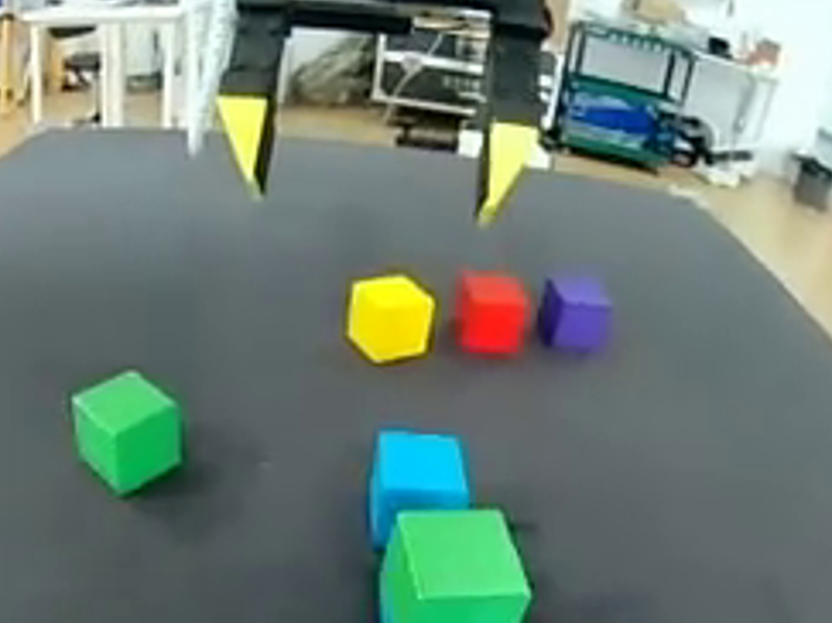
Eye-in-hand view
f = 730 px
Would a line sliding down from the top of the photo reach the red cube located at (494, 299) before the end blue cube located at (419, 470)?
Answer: yes
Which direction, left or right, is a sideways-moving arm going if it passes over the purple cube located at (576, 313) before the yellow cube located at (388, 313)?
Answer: left
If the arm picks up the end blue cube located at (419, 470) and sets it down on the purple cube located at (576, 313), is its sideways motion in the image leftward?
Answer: no
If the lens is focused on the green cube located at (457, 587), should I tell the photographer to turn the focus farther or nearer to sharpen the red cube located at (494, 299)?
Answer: farther
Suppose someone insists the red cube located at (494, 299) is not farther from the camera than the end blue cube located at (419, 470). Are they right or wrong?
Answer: wrong
